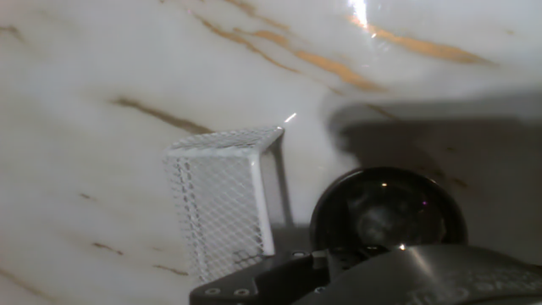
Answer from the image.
- far object the spot at (314, 111) vs the spot at (136, 267): the spot at (136, 267)
- distant one of the spot at (114, 30), the spot at (152, 274): the spot at (152, 274)
- the spot at (66, 41) distance from viewpoint: 22.2 cm
- the spot at (18, 31) depth estimate: 22.6 cm
- range to the spot at (83, 245): 25.5 cm
